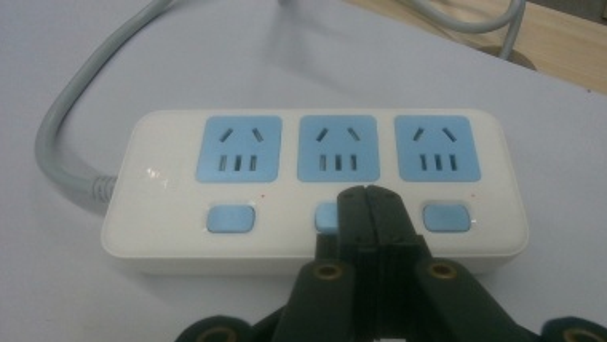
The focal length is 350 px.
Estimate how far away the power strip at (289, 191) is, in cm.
14.2
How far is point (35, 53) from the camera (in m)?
0.213
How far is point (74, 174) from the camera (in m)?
0.159
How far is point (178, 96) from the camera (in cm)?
20.0
